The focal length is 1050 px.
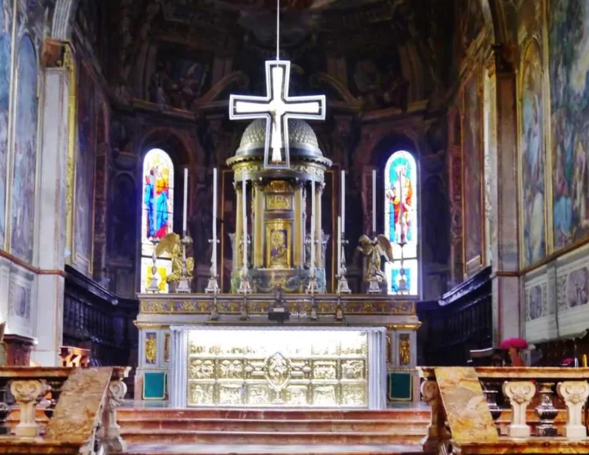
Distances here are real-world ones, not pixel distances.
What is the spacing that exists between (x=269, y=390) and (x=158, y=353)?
2.05 meters

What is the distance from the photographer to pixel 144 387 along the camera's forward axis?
1666cm

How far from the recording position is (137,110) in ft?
85.5

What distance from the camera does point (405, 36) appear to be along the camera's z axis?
1028 inches

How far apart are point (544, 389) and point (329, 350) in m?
6.41

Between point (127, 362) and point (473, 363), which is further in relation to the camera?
point (127, 362)

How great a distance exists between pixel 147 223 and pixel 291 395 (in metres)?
11.5

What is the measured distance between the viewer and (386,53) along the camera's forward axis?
2690 cm

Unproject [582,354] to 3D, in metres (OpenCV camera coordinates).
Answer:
(3.89, 1.71, 14.35)

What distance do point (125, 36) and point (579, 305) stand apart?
13848 mm

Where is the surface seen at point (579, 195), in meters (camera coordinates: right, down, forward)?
(4.25, -0.47, 15.77)

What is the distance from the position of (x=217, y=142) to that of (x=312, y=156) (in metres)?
7.68

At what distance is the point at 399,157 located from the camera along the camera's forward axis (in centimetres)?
2715

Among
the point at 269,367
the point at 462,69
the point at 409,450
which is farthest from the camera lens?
the point at 462,69

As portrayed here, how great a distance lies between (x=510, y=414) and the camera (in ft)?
41.9

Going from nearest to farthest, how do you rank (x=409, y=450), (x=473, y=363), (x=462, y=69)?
(x=409, y=450), (x=473, y=363), (x=462, y=69)

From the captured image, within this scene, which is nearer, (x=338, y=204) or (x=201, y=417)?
(x=201, y=417)

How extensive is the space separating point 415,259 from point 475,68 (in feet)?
19.1

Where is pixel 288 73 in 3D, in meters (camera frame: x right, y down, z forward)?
(-0.11, -2.65, 18.10)

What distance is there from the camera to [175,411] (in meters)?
13.6

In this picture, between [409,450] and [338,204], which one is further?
[338,204]

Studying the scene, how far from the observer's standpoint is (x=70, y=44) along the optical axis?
66.8 feet

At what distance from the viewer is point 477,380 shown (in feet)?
33.8
